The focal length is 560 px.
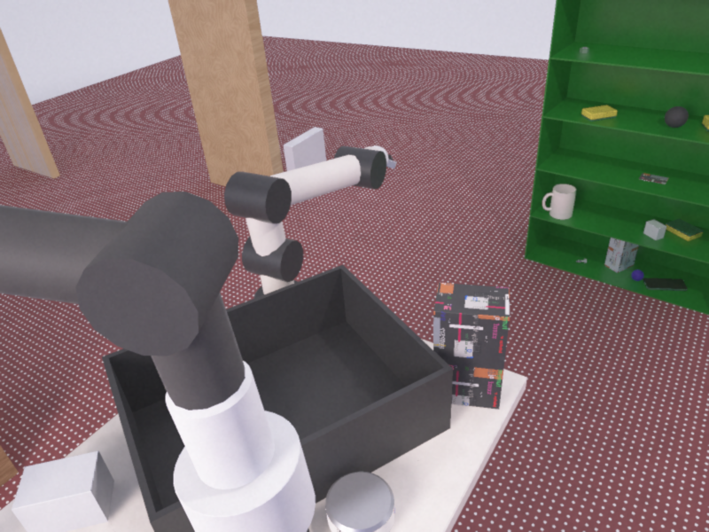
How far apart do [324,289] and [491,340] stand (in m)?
0.313

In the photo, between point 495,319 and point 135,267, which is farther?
point 495,319

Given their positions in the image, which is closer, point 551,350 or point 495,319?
point 495,319

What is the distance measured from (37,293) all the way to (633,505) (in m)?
1.540

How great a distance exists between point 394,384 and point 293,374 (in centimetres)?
16.6

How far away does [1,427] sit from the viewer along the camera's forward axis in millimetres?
1756

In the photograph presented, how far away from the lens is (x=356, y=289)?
3.014ft

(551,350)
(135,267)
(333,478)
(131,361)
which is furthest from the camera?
(551,350)

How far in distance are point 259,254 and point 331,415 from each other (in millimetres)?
306

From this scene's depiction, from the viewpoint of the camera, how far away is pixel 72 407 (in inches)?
71.10

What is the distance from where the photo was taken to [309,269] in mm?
2361

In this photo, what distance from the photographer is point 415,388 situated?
71.6 centimetres

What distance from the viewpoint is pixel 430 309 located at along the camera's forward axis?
82.06 inches

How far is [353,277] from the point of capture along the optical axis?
0.926 metres

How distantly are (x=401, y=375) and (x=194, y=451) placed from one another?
0.606 m

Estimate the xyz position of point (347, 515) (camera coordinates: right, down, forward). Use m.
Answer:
(-0.008, 0.299, 0.669)

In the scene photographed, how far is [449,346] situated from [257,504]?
0.513m

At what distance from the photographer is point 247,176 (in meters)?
0.908

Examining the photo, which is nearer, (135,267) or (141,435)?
(135,267)

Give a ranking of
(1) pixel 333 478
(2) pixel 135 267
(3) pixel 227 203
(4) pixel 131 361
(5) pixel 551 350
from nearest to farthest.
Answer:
(2) pixel 135 267 < (1) pixel 333 478 < (4) pixel 131 361 < (3) pixel 227 203 < (5) pixel 551 350

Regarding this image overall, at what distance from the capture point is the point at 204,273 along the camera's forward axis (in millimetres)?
240

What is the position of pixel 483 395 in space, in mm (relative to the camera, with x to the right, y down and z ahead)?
(189, 189, 818)

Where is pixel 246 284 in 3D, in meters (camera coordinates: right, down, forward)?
(-0.444, 0.075, 2.303)
